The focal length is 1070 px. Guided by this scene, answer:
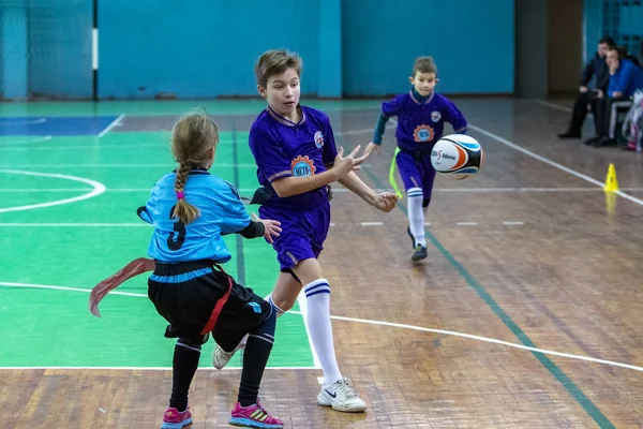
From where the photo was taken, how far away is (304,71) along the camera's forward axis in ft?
87.5

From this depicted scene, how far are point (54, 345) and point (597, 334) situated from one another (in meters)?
3.28

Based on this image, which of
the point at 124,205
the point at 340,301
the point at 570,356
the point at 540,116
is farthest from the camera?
the point at 540,116

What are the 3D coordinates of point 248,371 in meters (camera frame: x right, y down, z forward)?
(-0.34, 0.72, 4.95)

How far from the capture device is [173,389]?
492cm

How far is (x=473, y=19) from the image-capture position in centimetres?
2686

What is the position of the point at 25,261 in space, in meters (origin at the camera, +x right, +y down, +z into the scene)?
(-2.44, 0.38, 8.86)

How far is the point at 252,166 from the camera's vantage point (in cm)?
1477

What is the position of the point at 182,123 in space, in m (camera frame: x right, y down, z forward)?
(-0.60, -0.39, 4.66)

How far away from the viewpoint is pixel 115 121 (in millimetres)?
21016

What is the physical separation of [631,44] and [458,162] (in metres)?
15.8

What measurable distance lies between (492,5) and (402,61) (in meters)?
2.64

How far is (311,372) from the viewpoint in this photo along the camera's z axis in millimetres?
5840

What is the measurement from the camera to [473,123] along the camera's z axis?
67.3 ft

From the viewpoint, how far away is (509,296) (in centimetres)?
759

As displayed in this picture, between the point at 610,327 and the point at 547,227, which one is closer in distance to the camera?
the point at 610,327

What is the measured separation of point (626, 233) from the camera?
32.6ft

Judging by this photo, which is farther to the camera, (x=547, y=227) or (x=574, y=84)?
(x=574, y=84)

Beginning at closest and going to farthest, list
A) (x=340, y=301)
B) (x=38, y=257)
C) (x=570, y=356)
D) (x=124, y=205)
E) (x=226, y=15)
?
(x=570, y=356) → (x=340, y=301) → (x=38, y=257) → (x=124, y=205) → (x=226, y=15)

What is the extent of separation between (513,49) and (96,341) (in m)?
22.1

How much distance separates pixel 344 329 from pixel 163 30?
67.6 ft

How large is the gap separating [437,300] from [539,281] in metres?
1.00

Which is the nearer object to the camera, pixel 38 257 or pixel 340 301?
pixel 340 301
